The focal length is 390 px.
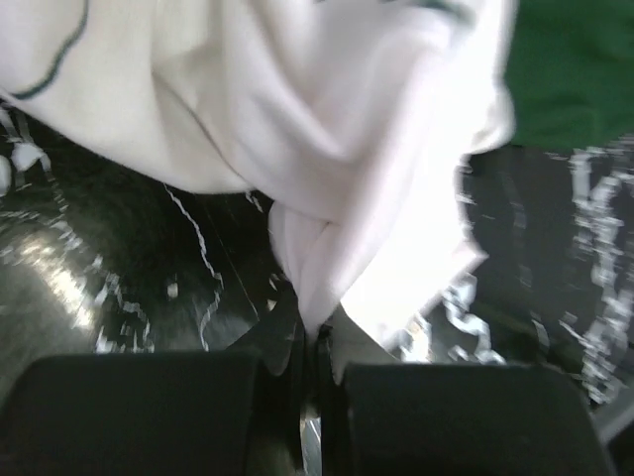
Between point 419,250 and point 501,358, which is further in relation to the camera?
point 501,358

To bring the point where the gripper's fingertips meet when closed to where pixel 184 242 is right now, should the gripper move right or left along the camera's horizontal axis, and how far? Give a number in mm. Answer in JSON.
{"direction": "left", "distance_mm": 56}

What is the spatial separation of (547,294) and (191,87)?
0.876ft

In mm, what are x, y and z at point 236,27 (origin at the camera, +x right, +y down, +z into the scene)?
(-29, -75, 133)

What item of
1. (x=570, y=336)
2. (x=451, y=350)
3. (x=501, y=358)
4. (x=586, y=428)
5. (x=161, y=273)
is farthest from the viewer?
(x=570, y=336)

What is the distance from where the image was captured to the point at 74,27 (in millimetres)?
127

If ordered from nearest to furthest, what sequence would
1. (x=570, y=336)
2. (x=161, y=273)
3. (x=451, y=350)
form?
(x=161, y=273), (x=451, y=350), (x=570, y=336)

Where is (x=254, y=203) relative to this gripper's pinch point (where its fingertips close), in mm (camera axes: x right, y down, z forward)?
(-27, -36, 25)

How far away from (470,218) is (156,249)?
0.17 meters

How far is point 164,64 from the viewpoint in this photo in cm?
14.0

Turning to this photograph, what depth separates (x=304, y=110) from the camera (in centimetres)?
14.1

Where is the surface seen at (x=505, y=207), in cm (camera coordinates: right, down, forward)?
(11.6, -2.1, 23.7)

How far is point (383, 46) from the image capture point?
133 mm

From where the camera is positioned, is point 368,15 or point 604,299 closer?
point 368,15

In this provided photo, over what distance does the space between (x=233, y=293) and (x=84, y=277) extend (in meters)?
0.06

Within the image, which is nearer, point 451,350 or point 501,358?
point 451,350

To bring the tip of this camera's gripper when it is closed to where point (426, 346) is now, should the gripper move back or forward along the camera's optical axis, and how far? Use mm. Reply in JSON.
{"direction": "forward", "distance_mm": 91}

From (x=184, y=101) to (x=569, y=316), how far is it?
30.6 centimetres

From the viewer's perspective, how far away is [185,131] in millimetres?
152

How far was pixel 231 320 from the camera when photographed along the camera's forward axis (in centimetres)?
18.4

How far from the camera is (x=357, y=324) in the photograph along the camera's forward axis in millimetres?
99

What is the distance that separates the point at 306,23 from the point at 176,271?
111 millimetres

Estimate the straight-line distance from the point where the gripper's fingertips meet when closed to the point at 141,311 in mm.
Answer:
77

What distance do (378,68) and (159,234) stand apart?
0.354ft

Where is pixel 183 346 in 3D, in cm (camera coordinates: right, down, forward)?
(-6.2, 4.8, 17.7)

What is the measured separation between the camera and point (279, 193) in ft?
0.51

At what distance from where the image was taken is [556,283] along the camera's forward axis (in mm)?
277
